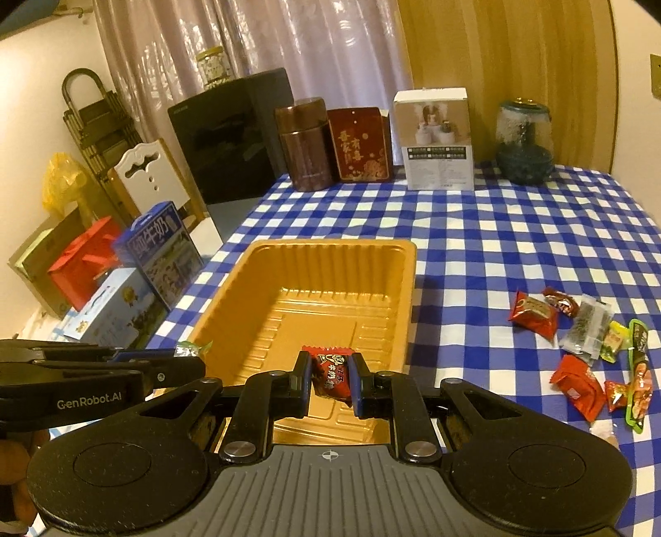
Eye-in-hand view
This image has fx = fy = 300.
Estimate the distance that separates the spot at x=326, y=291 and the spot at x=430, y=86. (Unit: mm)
495
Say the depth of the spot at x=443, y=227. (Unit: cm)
46.2
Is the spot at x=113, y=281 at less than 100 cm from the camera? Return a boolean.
True
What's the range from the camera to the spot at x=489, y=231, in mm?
428
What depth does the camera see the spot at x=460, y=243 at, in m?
0.424
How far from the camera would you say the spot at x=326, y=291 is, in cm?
40.5
